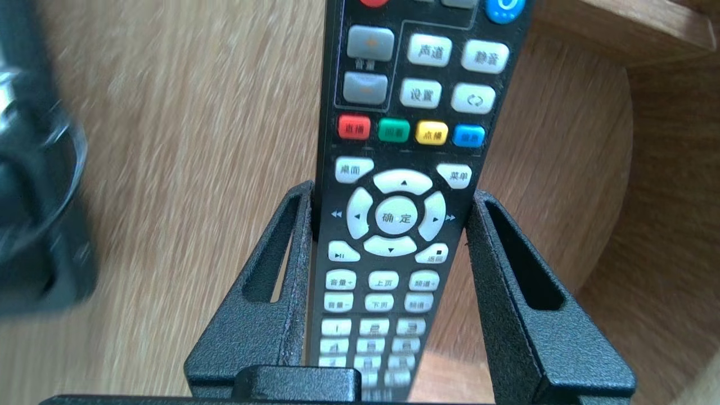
Operator: Quick one: depth of the spot at (342, 104)? Answer in a sentence.
Robot: The camera sees the spot at (342, 104) at a depth of 4.0 in.
Operator: Quick one: depth of the spot at (453, 151)? Answer in a sentence.
Robot: The camera sees the spot at (453, 151) at a depth of 4.3 in.
Operator: Quick one: depth of the spot at (677, 111)? Answer in a sentence.
Robot: The camera sees the spot at (677, 111) at a depth of 9.1 in.
Operator: Quick one: depth of the spot at (64, 207)? Answer in a sentence.
Robot: The camera sees the spot at (64, 207) at a depth of 5.4 in.
Operator: Quick one: depth of the spot at (37, 142)? Answer in a sentence.
Robot: The camera sees the spot at (37, 142) at a depth of 5.1 in.
